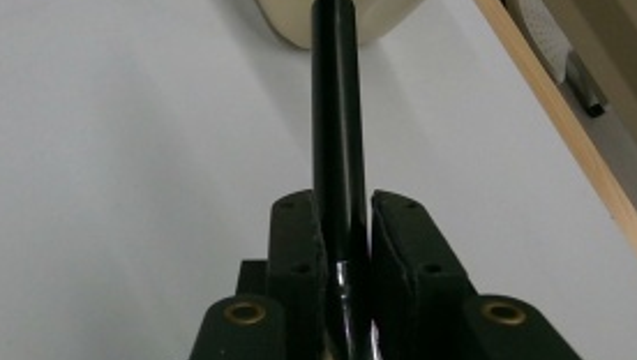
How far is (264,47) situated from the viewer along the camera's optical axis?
0.228 m

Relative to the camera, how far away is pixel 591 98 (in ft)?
6.333

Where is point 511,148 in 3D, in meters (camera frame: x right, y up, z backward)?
(0.118, 0.019, -0.313)

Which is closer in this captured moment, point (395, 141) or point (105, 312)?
point (105, 312)

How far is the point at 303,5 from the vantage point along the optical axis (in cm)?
21.2

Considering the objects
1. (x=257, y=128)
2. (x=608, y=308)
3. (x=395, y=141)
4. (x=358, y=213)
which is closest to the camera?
(x=358, y=213)

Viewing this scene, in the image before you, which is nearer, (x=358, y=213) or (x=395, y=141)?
(x=358, y=213)

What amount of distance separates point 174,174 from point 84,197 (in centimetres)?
3.2

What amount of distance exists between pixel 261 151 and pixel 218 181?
0.085 feet

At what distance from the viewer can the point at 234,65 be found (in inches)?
8.39

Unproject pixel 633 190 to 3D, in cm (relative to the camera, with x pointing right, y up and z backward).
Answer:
(119.3, -4.1, -193.9)

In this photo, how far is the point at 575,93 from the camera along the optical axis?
192.8 centimetres

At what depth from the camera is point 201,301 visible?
16.1 centimetres

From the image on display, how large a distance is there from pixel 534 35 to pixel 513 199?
1.634 m

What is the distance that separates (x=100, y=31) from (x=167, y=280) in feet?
0.314

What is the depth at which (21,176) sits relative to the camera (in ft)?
0.479

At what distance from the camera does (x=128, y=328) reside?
0.145 m

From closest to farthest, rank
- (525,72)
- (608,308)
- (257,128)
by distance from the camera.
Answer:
(257,128) → (608,308) → (525,72)

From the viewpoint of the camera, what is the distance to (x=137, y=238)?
158 mm

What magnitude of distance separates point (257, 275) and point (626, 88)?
139.9 centimetres

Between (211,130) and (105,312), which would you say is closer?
(105,312)

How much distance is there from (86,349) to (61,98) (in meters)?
0.082

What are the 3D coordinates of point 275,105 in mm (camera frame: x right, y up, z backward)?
(-18, 32, -217)
